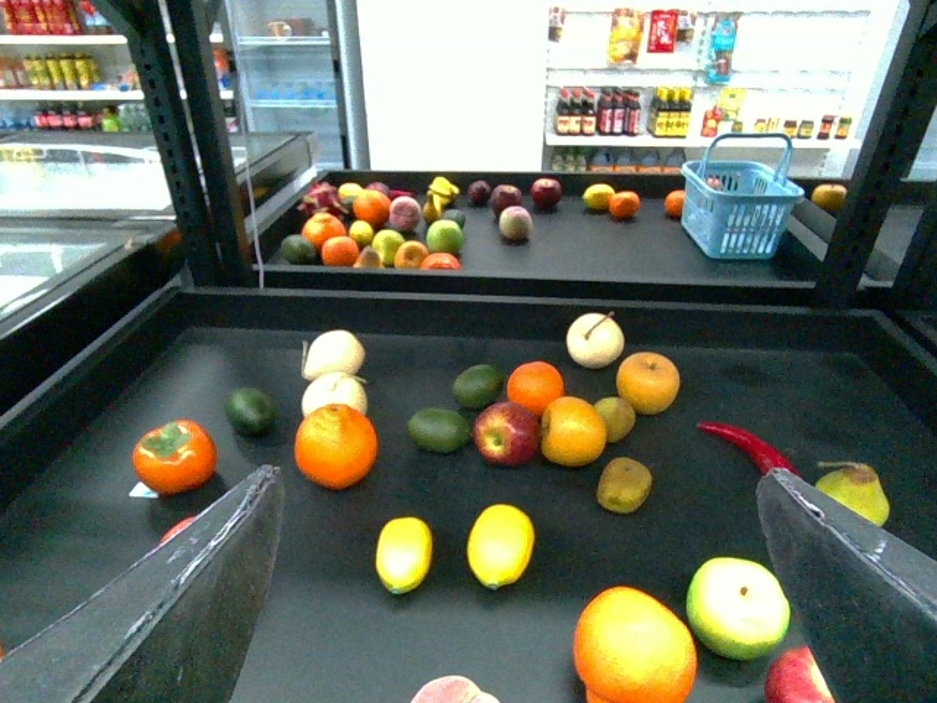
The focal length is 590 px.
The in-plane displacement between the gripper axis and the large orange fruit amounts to 11.9 centimeters to the right and 35.1 centimeters down.
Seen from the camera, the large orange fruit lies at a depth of 45.0 centimeters.
